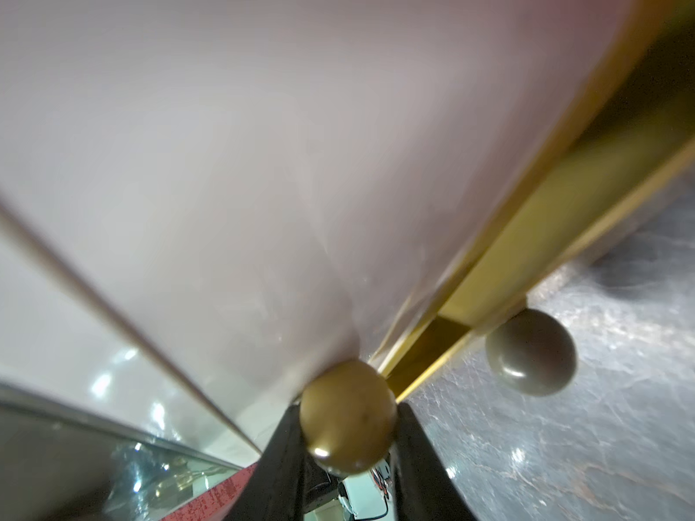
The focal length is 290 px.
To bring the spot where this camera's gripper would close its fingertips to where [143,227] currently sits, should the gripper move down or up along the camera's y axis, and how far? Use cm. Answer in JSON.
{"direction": "up", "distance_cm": 5.3}

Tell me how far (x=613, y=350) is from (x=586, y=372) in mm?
18

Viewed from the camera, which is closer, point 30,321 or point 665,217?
point 30,321

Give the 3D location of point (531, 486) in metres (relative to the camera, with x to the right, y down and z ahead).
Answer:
(0.114, 0.130, 0.183)

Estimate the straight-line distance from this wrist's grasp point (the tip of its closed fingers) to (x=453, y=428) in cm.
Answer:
18.9

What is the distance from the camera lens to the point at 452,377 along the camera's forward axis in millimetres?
220

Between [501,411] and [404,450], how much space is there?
0.146m

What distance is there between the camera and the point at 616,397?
121mm

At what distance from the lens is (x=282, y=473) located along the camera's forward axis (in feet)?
0.223

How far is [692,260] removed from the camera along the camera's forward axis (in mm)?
88

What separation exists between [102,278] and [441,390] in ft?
0.815

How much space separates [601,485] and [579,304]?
8.8cm

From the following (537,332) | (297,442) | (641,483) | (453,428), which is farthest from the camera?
(453,428)

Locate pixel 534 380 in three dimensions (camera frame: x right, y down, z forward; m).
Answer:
(0.063, 0.038, 0.099)

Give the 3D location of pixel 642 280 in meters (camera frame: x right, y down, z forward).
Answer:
(0.101, 0.006, 0.100)

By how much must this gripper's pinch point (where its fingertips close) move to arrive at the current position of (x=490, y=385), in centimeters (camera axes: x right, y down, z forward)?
(9.0, 2.5, 9.0)

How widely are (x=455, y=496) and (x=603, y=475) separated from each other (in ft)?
0.433

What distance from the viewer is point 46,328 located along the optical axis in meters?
0.042

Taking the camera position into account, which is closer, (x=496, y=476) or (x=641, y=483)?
(x=641, y=483)

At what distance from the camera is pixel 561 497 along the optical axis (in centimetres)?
16.4

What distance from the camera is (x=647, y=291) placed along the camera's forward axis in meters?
0.101

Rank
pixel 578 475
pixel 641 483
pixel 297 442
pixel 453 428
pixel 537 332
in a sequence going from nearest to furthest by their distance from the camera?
pixel 297 442 < pixel 537 332 < pixel 641 483 < pixel 578 475 < pixel 453 428

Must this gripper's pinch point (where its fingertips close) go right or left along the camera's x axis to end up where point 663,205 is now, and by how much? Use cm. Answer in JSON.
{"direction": "right", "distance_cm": 9.7}

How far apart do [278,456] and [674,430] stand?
140 mm

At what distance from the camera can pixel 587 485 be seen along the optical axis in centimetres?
14.7

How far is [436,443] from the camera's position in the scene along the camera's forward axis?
0.914 feet

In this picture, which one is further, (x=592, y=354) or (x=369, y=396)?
(x=592, y=354)
